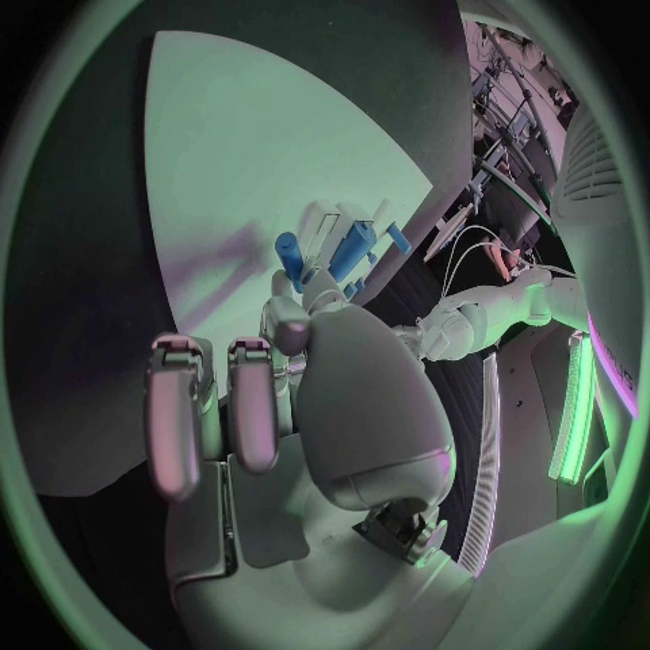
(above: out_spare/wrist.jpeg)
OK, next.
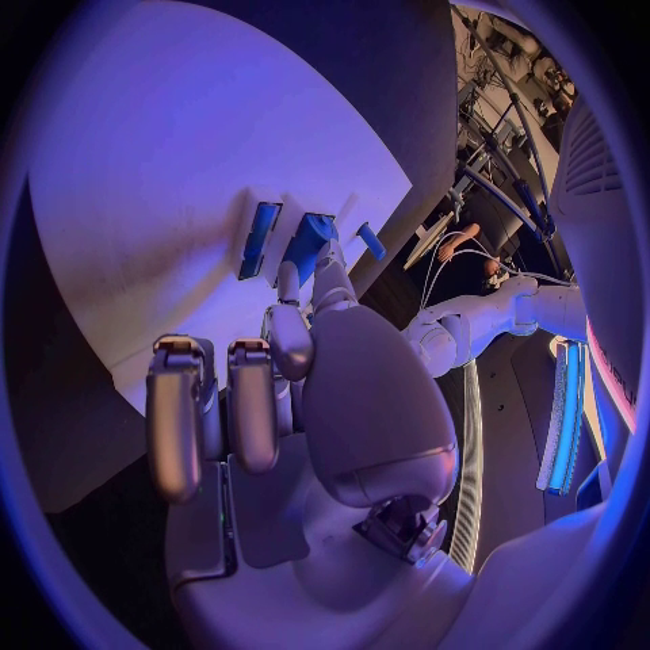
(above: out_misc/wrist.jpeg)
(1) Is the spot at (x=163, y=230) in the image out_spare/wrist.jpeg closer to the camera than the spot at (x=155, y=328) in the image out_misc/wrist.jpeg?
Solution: yes
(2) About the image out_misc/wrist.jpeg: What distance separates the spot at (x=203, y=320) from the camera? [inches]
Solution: approx. 5.8 inches
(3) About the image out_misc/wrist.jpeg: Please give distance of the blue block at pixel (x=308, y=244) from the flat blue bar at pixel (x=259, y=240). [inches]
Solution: approx. 1.4 inches
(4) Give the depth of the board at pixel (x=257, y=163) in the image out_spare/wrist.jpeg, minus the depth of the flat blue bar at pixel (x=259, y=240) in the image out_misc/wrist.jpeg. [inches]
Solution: -1.3 inches
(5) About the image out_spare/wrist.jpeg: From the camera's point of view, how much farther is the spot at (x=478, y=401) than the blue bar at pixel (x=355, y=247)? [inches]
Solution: approx. 61.3 inches
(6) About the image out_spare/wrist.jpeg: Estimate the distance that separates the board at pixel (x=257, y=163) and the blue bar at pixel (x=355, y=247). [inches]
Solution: approx. 4.3 inches
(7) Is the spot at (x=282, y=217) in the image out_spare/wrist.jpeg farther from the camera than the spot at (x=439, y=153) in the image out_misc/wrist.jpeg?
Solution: no
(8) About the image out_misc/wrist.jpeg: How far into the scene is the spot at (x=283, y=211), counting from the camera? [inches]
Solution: approx. 4.4 inches
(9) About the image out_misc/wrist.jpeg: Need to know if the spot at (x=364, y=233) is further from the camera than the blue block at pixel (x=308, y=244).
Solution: yes
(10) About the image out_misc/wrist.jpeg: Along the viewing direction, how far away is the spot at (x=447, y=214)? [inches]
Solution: approx. 46.4 inches
